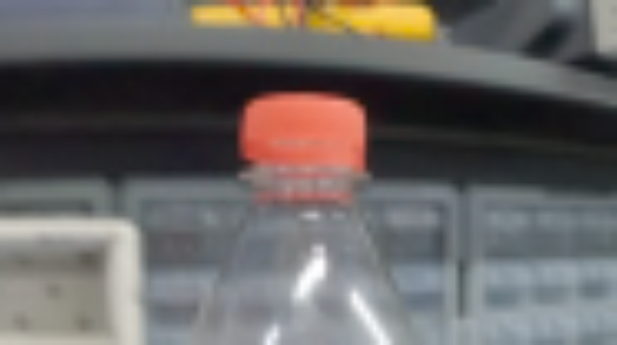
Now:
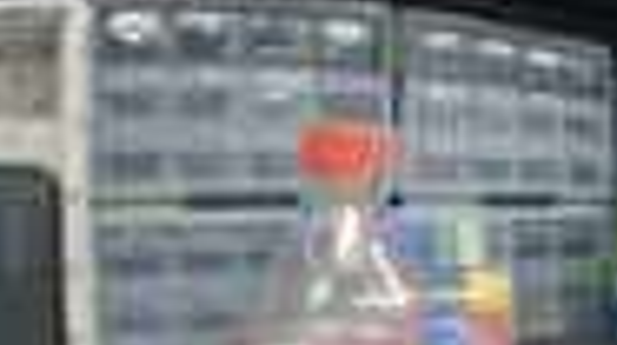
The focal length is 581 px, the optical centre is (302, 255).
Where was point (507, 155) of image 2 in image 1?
[566, 331]
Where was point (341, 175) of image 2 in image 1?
out of view
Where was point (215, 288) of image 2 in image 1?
out of view
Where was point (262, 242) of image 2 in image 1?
out of view
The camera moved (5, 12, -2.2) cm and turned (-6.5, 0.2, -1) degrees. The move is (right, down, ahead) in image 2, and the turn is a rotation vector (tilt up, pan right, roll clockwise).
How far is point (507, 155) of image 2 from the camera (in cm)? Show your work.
In image 1: (566, 331)
Lens distortion: too large to triangulate
Depth by eye: about 55.4 cm
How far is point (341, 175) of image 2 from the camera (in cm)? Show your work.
In image 1: out of view, so can't triangulate
Depth by eye: about 18.3 cm
